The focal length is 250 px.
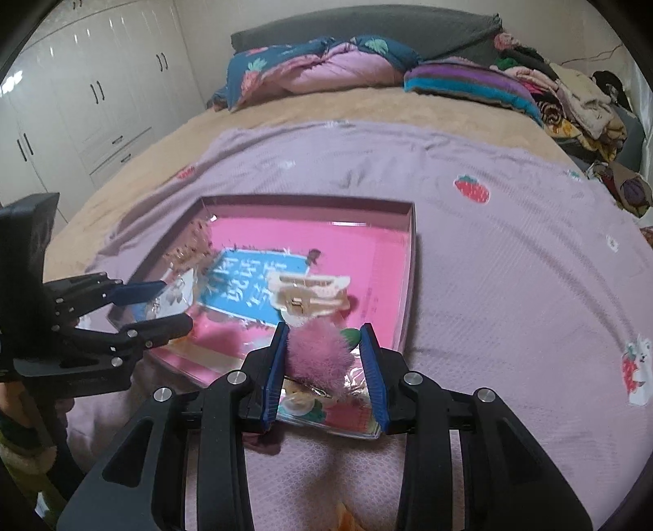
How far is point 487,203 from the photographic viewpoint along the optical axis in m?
0.28

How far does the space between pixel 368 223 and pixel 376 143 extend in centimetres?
25.3

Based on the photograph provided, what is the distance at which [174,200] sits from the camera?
0.39 meters

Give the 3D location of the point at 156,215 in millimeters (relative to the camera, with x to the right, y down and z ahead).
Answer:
(-314, -98, 384)

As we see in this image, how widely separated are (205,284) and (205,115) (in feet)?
5.12

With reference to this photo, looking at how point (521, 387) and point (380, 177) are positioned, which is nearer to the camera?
point (521, 387)

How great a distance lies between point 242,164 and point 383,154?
274mm

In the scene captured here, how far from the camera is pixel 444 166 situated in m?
0.36

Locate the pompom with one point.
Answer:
(320,355)

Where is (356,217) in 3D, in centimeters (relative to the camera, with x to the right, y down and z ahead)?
(3.7, -5.8, 28.6)

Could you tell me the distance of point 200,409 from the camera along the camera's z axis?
0.208ft

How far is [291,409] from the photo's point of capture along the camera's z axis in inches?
5.68

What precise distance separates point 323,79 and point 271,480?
131.1 centimetres

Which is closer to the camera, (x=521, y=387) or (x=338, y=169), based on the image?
(x=521, y=387)

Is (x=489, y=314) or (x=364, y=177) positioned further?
(x=364, y=177)

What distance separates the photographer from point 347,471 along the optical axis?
133mm

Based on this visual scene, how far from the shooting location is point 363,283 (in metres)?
0.24

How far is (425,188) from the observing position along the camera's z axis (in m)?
0.32
